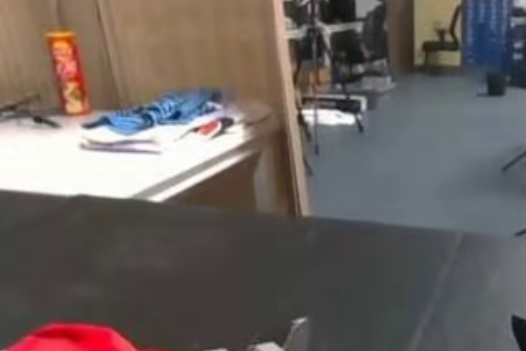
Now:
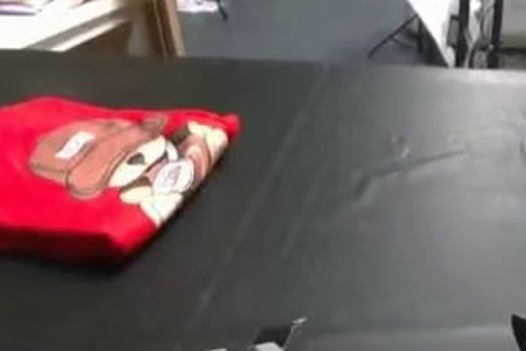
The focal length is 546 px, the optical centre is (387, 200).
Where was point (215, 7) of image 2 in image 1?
[353, 120]
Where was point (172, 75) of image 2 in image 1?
[273, 245]
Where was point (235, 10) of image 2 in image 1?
[372, 123]
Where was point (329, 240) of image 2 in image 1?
out of view
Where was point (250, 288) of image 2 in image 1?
out of view
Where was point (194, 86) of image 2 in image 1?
[294, 265]
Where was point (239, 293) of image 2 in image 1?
out of view
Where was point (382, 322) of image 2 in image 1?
out of view
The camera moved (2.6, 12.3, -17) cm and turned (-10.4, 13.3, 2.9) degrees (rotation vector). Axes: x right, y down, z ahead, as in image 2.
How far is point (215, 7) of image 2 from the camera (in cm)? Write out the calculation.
Same point in image 1: (353, 120)
Lens distortion: small
Corrected for the turn = (353, 120) rotated by (10.4, -13.3, -2.9) degrees = (209, 14)
Shift in y = 14 - 7 = 7 px, too small to triangulate
Estimated depth: about 455.7 cm
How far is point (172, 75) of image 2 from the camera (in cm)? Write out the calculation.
Same point in image 1: (273, 245)
Lens distortion: small
Corrected for the turn = (273, 245) rotated by (10.4, -13.3, -2.9) degrees = (131, 154)
Shift in y = 154 - 75 = 79 px
Pixels from centre = 154 - 200 = -46 px
Depth = (focal length * move down - pixels from centre * move ahead) / shift = (546 * 12.3 - (-46) * (-17)) / 79 = (6715.8 - 782) / 79 = 5933.8 / 79 = 75.1 cm
